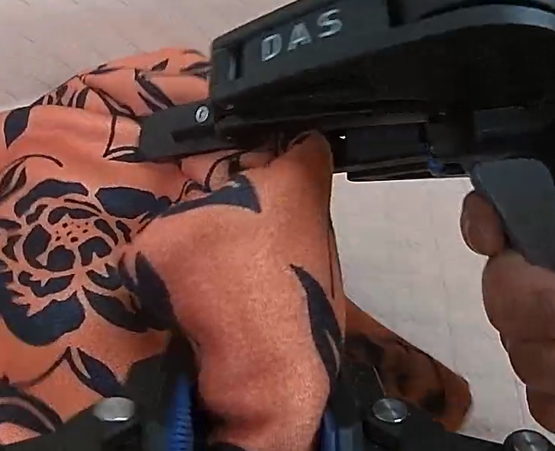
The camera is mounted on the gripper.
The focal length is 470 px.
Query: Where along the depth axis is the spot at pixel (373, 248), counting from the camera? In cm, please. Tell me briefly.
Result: Approximately 30.7 cm.
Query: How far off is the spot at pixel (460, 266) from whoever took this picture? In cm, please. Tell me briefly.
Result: It's 29.7 cm away.
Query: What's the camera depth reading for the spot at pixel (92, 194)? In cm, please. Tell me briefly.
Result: Its depth is about 14.5 cm.
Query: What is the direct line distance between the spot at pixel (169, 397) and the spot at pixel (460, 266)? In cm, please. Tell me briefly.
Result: It comes to 25.5 cm.
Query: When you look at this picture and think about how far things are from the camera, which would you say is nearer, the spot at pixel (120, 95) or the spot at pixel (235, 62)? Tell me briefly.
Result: Pretty sure it's the spot at pixel (235, 62).
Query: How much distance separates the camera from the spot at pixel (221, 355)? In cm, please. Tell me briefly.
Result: It's about 8.7 cm away.
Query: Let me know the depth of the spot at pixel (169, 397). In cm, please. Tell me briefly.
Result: Roughly 8.7 cm.
